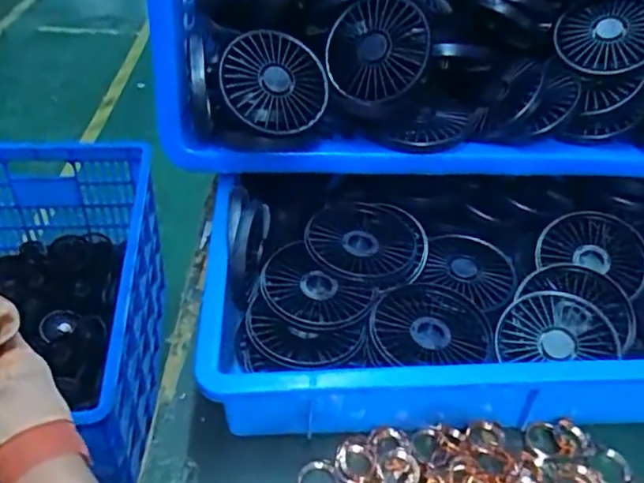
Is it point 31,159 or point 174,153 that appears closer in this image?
point 174,153

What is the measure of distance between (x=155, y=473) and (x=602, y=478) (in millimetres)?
297

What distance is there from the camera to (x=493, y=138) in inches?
19.79

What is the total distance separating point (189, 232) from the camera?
5.292 feet

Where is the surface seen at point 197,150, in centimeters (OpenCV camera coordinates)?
(-10.2, -7.5, 48.3)

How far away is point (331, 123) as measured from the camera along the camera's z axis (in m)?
0.494

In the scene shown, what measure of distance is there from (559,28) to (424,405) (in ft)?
1.174

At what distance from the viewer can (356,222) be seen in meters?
0.482

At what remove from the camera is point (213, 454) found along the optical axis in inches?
15.74

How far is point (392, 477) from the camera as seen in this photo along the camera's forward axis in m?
0.385

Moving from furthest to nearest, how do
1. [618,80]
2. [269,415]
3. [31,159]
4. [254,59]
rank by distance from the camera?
[31,159] → [618,80] → [254,59] → [269,415]

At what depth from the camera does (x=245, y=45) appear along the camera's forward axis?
1.498 ft

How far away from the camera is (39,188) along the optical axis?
1.219 meters

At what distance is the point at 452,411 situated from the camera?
39.6cm

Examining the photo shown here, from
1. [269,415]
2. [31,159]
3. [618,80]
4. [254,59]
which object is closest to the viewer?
[269,415]

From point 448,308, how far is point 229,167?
0.209 meters

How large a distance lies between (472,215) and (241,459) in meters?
0.283

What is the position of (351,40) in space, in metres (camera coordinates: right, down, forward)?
(0.024, -0.164, 0.480)

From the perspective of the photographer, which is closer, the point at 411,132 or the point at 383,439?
the point at 383,439

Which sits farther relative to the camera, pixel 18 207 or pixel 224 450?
pixel 18 207

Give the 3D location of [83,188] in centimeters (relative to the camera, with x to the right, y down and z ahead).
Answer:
(-49.9, -11.1, 122.9)

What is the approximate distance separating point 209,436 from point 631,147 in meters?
0.417

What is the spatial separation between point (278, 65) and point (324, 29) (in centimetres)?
8.1
